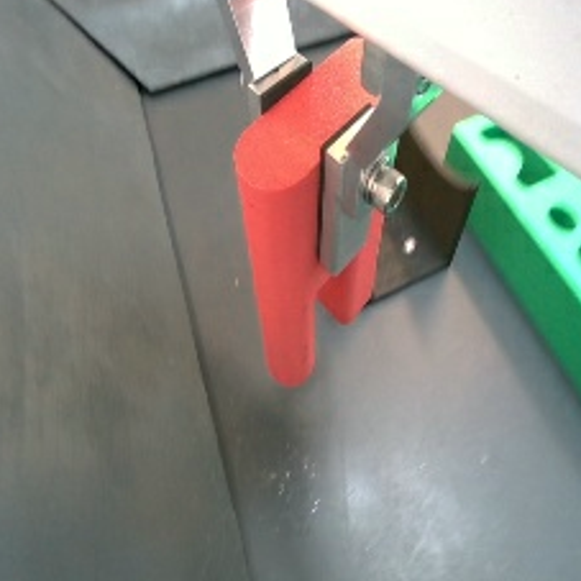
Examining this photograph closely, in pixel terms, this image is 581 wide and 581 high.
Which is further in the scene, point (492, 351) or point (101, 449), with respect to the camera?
point (492, 351)

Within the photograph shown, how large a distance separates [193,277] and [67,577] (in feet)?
0.672

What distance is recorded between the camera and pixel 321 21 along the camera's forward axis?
50.2 cm

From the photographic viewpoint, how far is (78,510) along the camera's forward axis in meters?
0.195

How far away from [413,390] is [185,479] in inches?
6.71

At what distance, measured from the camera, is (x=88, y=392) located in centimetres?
23.1

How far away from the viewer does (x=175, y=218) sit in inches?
15.14

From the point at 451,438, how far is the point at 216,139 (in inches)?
12.56

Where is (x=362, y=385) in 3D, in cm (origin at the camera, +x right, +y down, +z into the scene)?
(5.5, 5.4, 30.5)

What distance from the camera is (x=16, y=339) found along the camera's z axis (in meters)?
0.218

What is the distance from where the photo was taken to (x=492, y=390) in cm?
30.0

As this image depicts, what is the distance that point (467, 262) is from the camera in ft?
1.157

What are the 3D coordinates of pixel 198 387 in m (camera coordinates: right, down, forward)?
(-0.067, 0.053, 0.290)

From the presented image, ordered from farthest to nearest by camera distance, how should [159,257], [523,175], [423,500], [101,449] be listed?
[523,175], [159,257], [423,500], [101,449]

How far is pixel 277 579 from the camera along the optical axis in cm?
24.9

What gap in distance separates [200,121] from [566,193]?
357 mm

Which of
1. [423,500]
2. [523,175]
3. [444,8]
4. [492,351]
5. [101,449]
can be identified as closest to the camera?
[444,8]

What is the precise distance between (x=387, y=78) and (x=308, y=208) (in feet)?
0.123

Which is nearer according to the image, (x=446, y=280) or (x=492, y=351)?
(x=492, y=351)

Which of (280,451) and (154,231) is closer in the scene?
(280,451)

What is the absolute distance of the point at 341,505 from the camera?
0.876 feet

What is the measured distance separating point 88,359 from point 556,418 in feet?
1.062

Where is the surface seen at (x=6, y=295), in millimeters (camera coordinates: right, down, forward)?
(-162, 2, 227)
